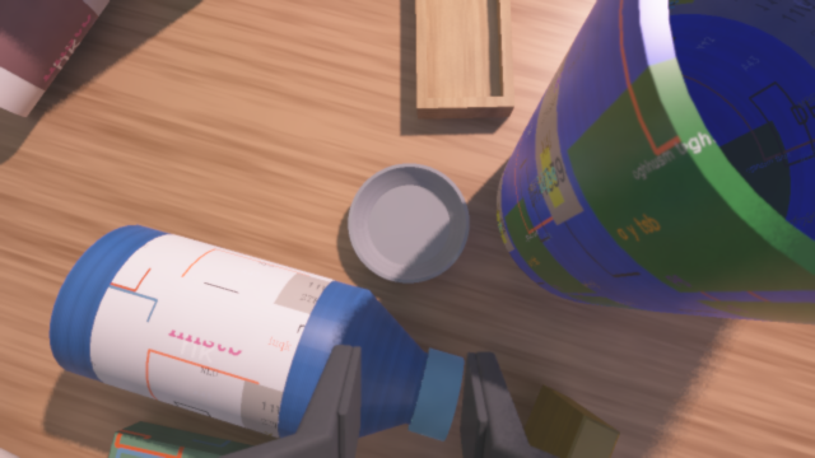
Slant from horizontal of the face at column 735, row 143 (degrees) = 89 degrees
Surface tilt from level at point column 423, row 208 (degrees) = 0 degrees
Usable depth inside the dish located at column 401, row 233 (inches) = 0.3 in
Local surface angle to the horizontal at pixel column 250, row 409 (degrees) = 35 degrees
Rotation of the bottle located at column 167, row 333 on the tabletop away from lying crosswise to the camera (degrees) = 16 degrees
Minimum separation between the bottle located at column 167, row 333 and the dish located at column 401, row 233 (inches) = 0.5 in
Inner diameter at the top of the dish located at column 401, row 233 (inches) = 2.0 in
